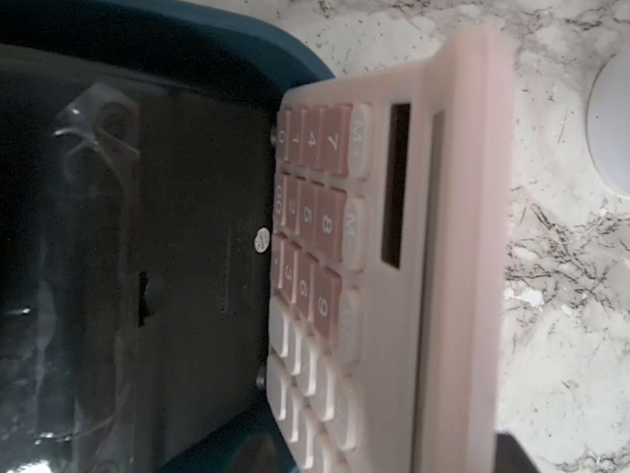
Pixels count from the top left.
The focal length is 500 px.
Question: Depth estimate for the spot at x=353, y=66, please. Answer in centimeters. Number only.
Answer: 24.5

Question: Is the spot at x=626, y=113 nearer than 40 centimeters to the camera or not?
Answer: yes

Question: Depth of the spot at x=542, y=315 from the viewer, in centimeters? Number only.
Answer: 30.5

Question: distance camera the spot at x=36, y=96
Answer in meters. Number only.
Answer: 0.117

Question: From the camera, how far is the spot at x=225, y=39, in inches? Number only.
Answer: 6.6

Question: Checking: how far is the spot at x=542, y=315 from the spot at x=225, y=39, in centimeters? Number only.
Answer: 24.5

